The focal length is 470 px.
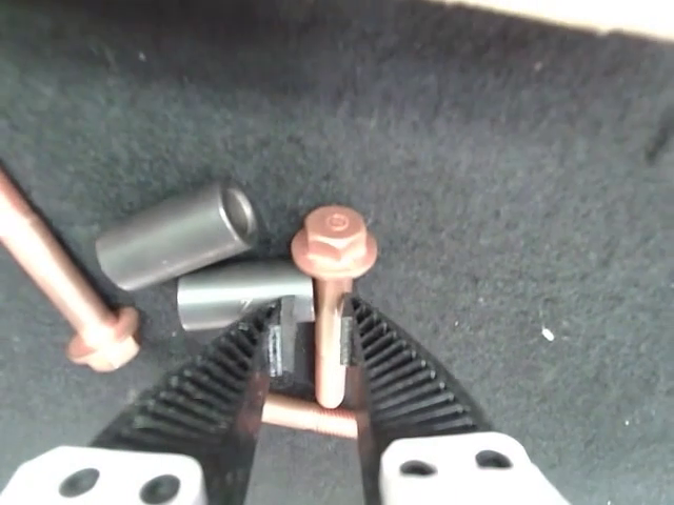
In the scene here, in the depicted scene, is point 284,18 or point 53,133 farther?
point 53,133

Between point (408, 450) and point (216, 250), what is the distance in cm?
6.6

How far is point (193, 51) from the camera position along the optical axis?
0.099m

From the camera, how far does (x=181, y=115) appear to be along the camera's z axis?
10.9 cm

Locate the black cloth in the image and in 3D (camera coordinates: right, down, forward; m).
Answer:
[506, 158], at (0.038, -0.021, 0.106)

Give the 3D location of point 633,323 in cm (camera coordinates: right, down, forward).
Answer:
(8.2, 2.0, 13.1)

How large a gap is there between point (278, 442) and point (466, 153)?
12.7cm

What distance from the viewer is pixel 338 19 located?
0.092m

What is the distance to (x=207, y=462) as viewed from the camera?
8.0 cm

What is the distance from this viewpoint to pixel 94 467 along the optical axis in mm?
74

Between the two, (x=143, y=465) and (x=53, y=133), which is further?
(x=53, y=133)

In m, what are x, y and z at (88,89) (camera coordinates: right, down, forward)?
(-0.054, -0.036, 0.105)

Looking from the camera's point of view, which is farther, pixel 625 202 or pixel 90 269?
pixel 90 269

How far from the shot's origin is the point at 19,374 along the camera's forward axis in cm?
16.5

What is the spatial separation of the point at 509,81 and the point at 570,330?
0.248 feet

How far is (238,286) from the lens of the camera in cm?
12.7

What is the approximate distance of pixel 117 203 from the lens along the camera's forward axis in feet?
0.408

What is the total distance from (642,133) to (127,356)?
15.0 centimetres

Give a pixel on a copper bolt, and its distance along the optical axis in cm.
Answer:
(335, 243), 11.3 cm
